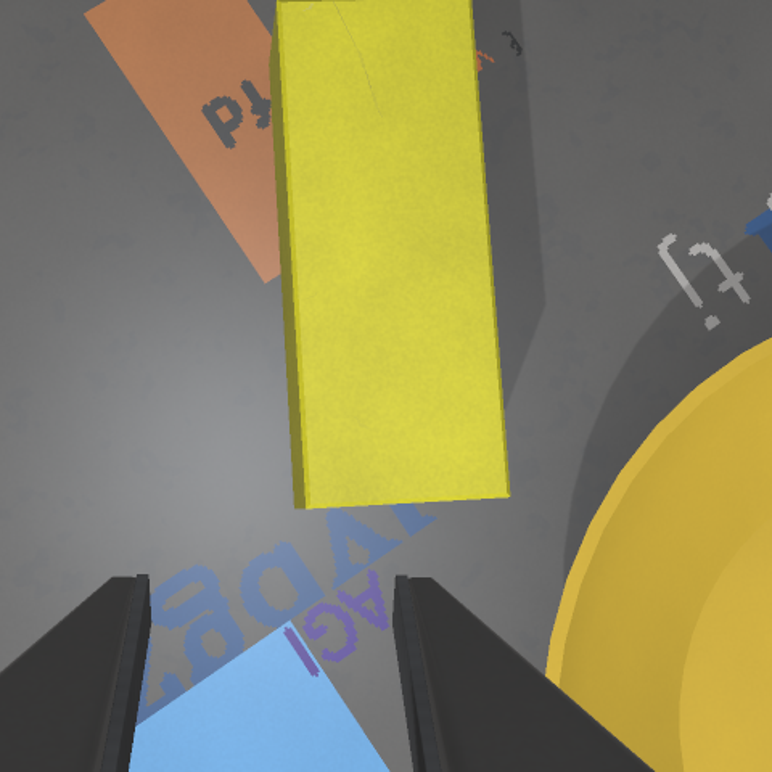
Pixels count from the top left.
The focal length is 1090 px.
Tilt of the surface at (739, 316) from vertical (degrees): 90
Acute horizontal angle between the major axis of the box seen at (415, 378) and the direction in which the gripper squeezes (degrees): 87
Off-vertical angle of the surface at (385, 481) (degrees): 90
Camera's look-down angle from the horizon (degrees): 79
